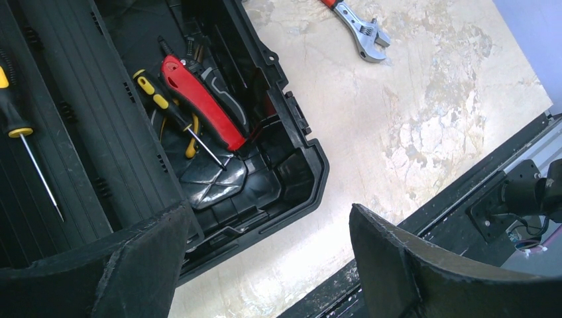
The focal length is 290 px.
> Operator question: is the screwdriver at (x=18, y=128) on the right of the gripper? Answer yes or no.
no
> Along the gripper's pointing direction, would the adjustable wrench at (x=368, y=33) lie beyond a 31 cm advance? Answer yes or no.
yes
> How far is the screwdriver at (x=18, y=128) from where the picture was taken? Measure in centimetres. Number only.
21.3
